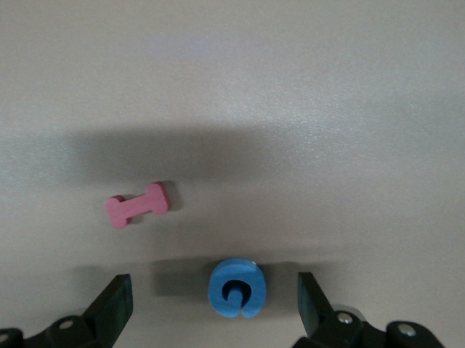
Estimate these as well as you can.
1. How should I move, left or right, to get my gripper in line with the dark red letter at (137, 204)?
left
2. Find the depth of the dark red letter at (137, 204). Answer in cm. Leave out the unit.
14.6
3. How far above or below the gripper's pointing line is the dark red letter at (137, 204) in the wrist camera image in cm? Leave out the unit. Positive means down.
-4.6
